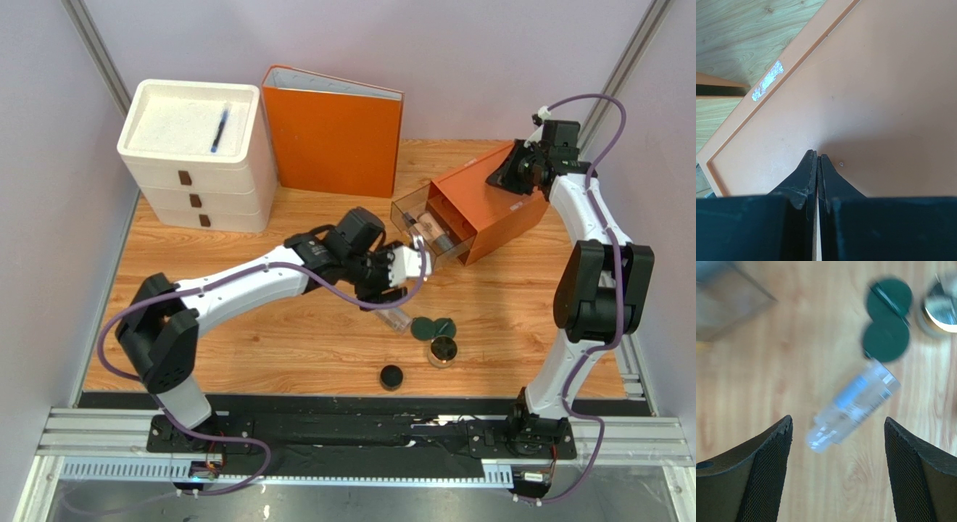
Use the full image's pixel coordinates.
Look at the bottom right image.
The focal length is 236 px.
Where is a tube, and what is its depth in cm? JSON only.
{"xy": [854, 403], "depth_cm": 24.1}
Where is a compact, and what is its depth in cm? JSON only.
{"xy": [886, 320], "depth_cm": 25.8}
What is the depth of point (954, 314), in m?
0.212
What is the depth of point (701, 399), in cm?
30.2
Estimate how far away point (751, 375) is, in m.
0.291
